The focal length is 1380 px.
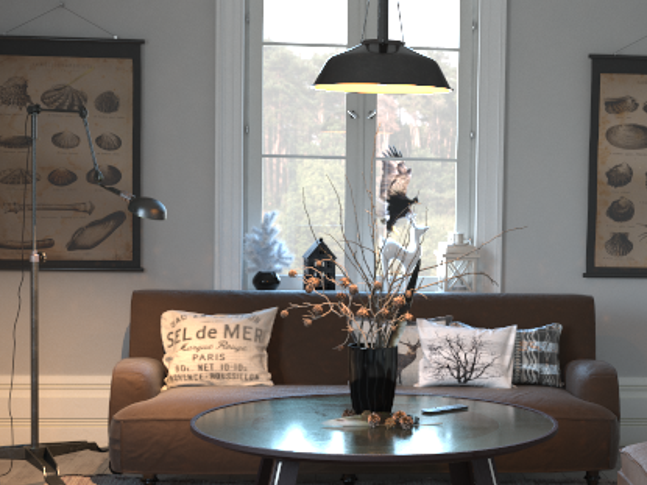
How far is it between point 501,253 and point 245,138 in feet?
4.62

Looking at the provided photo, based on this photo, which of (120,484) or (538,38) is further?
(538,38)

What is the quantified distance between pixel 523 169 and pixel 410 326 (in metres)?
1.24

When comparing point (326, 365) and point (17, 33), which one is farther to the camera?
point (17, 33)

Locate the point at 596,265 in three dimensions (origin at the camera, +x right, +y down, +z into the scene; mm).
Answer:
(1394, 119, 6974)

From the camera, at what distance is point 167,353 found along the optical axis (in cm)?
628

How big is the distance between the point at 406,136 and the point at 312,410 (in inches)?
88.7

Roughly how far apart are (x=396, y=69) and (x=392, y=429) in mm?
1230

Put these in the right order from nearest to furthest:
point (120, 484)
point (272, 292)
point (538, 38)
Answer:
point (120, 484)
point (272, 292)
point (538, 38)

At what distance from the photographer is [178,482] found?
613 cm

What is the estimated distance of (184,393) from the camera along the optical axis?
5883mm

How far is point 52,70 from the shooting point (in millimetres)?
6934

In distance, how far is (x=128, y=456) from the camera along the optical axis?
5.74m

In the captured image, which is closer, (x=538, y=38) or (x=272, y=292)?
(x=272, y=292)

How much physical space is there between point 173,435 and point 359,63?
6.10 ft

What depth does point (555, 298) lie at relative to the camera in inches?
253

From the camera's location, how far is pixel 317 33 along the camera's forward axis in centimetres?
701

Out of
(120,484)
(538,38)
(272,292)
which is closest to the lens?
(120,484)

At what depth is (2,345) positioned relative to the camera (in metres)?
7.04

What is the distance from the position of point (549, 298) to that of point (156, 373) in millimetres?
1831

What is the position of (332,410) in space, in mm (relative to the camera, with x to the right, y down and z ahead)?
(37, 625, 5153)

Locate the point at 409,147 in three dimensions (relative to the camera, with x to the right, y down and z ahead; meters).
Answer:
(0.44, -0.48, 7.03)

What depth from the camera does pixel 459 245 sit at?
6834mm
